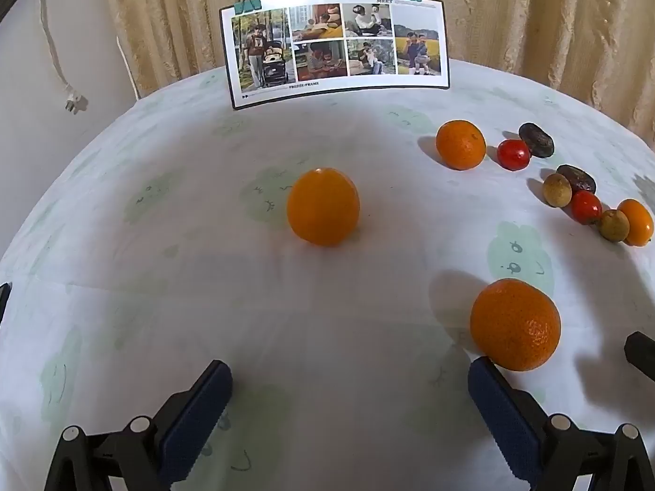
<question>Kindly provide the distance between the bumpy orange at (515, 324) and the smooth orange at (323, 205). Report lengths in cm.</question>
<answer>The distance is about 9.8 cm.</answer>
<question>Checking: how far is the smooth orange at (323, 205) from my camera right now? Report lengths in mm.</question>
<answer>Close to 133 mm.</answer>
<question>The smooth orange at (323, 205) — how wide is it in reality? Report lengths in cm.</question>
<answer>Approximately 3.6 cm.</answer>
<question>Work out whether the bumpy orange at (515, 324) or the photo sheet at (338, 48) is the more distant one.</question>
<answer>The more distant is the photo sheet.</answer>
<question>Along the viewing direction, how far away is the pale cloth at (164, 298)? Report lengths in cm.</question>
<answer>Depth: 13.5 cm.</answer>
